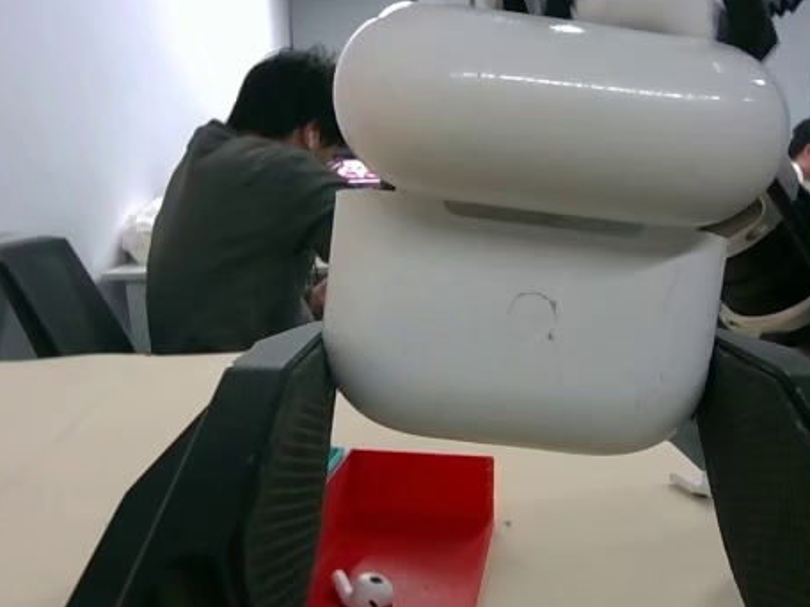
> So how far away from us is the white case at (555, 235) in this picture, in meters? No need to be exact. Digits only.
0.09
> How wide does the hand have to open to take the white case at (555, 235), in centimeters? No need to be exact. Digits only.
5
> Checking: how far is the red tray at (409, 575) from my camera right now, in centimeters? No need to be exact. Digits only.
32
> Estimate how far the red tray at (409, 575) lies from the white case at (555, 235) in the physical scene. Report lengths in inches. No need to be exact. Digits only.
11
